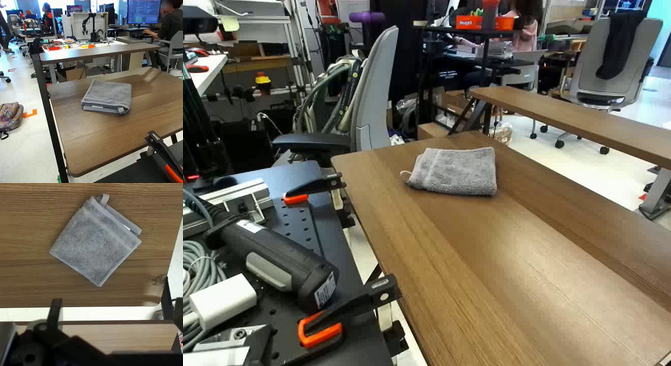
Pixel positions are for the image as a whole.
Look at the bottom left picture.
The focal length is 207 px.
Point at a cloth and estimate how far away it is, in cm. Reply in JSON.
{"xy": [95, 241], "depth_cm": 53.1}
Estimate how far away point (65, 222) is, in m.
0.51
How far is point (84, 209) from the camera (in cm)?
48.7
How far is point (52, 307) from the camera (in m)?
0.14
